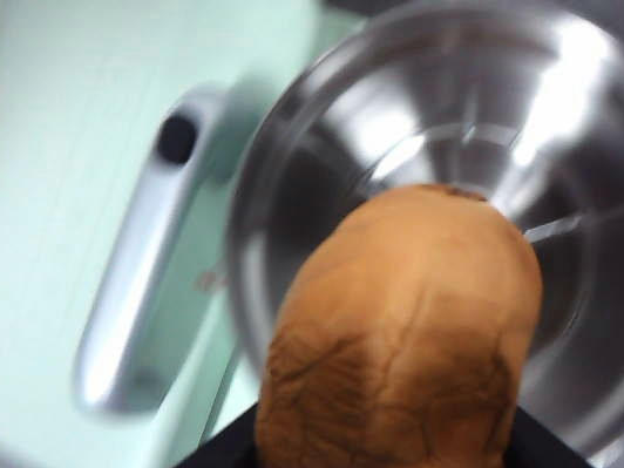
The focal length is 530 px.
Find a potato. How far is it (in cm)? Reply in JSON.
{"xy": [395, 382], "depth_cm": 8.3}
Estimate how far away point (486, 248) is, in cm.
9.0
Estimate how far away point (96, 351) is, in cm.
20.7
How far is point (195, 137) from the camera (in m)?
0.20
